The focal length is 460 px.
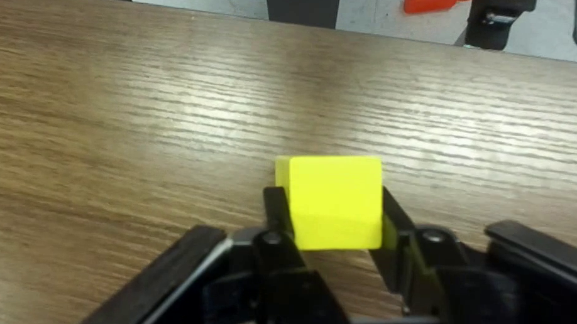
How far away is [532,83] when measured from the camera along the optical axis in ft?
0.765

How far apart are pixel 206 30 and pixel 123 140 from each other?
2.89 inches

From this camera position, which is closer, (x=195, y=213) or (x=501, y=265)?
(x=501, y=265)

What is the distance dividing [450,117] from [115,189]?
0.561ft

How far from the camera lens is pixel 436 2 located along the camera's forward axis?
3.683ft

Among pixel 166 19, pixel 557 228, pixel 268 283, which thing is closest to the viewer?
pixel 268 283

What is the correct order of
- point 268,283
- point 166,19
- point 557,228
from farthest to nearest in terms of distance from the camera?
1. point 166,19
2. point 557,228
3. point 268,283

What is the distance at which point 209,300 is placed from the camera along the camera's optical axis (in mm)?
99

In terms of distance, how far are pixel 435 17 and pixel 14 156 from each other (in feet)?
3.623

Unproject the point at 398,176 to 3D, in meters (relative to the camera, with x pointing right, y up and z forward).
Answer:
(0.052, -0.007, 0.228)

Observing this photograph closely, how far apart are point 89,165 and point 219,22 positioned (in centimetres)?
10.2

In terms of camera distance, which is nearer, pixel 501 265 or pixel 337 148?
pixel 501 265

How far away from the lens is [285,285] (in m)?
0.101

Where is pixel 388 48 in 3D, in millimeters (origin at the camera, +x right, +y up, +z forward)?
(50, 58, 240)

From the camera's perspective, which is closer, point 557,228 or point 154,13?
point 557,228

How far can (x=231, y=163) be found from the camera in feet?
0.761

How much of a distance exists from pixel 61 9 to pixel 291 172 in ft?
0.604

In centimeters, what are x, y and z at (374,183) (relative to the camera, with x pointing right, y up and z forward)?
(2.8, -0.7, 15.5)

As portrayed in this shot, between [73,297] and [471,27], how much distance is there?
0.282 meters

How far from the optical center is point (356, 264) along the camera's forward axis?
0.735 feet

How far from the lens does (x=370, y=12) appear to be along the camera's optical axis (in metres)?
1.165

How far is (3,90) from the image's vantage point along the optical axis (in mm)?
243

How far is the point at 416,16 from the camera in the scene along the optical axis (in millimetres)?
1159
